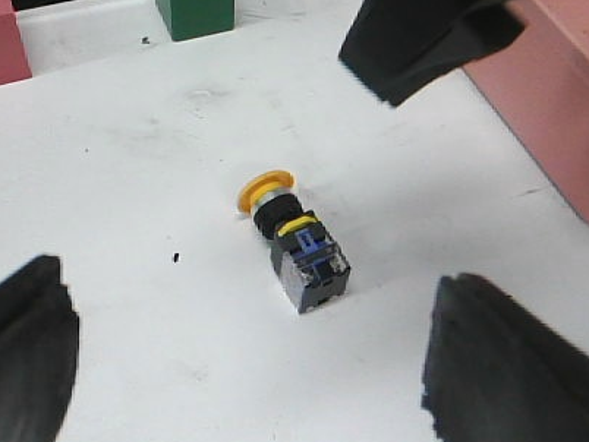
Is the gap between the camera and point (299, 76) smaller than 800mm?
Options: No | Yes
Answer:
Yes
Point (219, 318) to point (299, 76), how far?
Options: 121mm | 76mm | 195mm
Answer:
195mm
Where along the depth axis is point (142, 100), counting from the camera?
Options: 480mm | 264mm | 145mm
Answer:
480mm
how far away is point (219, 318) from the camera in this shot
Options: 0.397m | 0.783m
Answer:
0.397m
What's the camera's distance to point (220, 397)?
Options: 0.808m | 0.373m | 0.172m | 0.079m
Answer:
0.373m
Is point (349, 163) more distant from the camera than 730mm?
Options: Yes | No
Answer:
No
